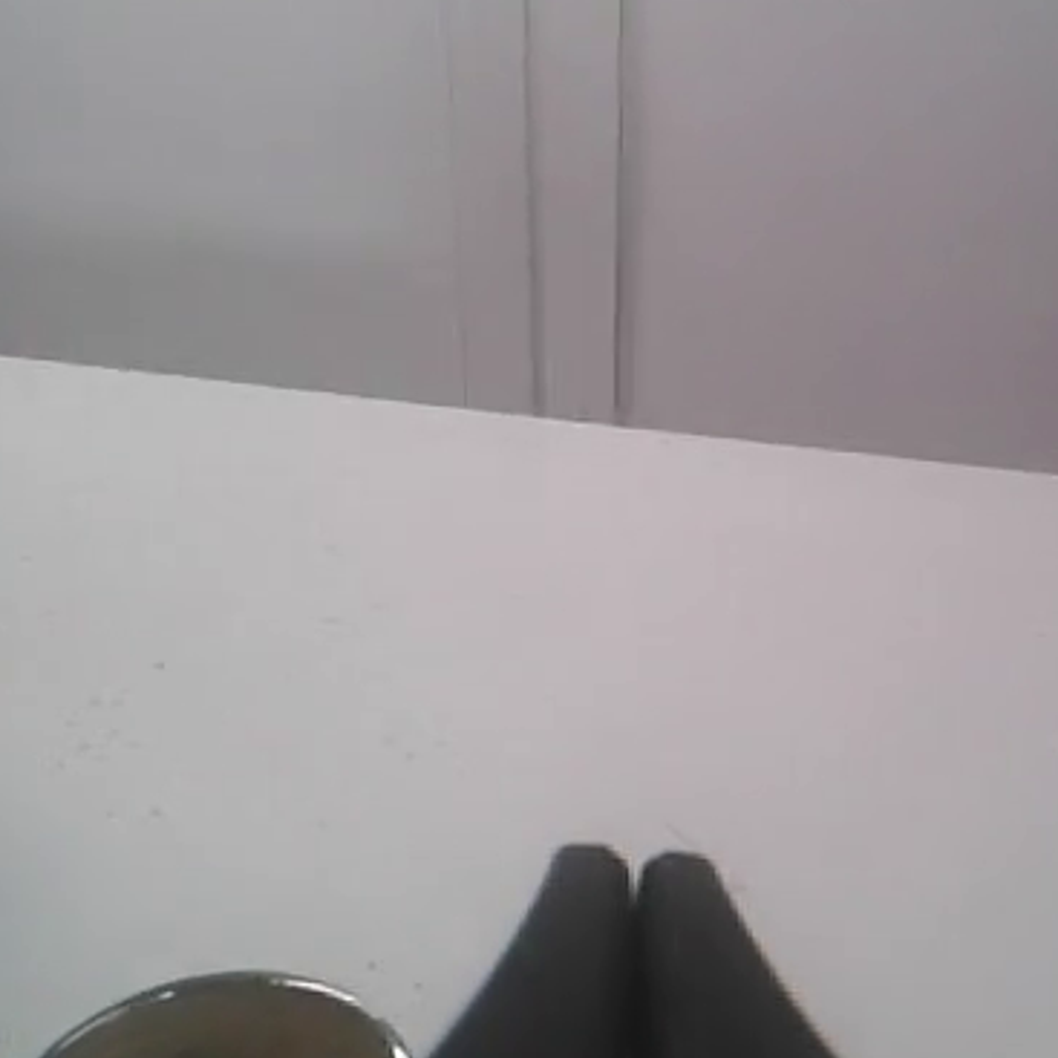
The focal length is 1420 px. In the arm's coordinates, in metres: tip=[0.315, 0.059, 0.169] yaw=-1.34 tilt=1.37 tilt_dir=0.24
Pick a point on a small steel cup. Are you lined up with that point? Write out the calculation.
Small steel cup: at (165, 1053)
Where the gripper would land if it went straight down: below the picture
Error right in the picture ~ -0.085 m
Error up in the picture ~ 0.085 m
Picture right, in the arm's axes = (cos(yaw), sin(yaw)) = (cos(-1.34), sin(-1.34)) = (0.229, -0.973)
Picture up, in the arm's axes = (-sin(yaw), cos(yaw)) = (0.973, 0.229)
Move = error right * picture right + error up * picture up = -0.085 * (0.229, -0.973) + 0.085 * (0.973, 0.229) = (0.063, 0.102) m
New position = tip + move = (0.315, 0.059) + (0.063, 0.102) = (0.378, 0.161) m
Distance to move = sqrt(0.063**2 + 0.102**2) = 0.120 m
Lined up (within 0.02 m)? 0.120 >= 0.02, so no
